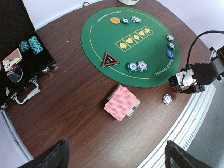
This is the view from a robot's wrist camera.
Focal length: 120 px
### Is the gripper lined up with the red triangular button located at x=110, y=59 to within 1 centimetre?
No

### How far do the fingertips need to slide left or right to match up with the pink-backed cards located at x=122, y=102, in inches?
Right 0.7 inches

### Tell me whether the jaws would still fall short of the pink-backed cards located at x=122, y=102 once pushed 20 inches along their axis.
No

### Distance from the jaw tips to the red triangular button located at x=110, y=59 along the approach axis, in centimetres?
36.2 centimetres

